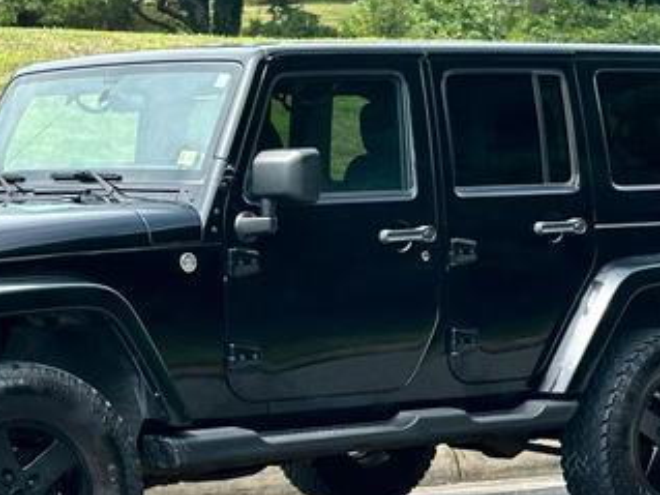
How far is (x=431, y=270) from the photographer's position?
8491 millimetres

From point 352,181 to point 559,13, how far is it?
46501 mm

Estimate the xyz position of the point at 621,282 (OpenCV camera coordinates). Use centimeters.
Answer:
(115, 14, 894)

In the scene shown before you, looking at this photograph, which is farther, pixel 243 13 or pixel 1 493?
pixel 243 13

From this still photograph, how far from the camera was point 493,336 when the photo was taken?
28.5 ft

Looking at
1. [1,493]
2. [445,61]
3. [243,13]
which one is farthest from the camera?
[243,13]

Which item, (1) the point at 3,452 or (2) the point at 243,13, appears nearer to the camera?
(1) the point at 3,452

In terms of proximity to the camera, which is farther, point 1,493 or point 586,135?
point 586,135

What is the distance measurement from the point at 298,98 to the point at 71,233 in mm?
1201

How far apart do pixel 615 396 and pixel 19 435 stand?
2589mm

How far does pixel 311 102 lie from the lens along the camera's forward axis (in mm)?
8355

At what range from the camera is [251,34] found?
46.7 metres

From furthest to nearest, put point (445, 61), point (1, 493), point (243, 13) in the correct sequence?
point (243, 13) → point (445, 61) → point (1, 493)

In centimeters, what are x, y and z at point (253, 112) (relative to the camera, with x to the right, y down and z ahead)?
(-28, -49, 809)

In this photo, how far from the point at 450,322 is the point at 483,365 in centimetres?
25

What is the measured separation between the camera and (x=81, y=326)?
759cm

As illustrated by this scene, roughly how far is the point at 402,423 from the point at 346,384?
261mm

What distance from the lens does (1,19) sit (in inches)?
1906

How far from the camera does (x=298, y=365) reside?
810 centimetres

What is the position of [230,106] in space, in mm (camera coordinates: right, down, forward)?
(-359, -509, 8081)

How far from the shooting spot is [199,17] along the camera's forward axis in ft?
158

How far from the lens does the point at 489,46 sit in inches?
352

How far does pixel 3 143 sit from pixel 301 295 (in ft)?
4.98
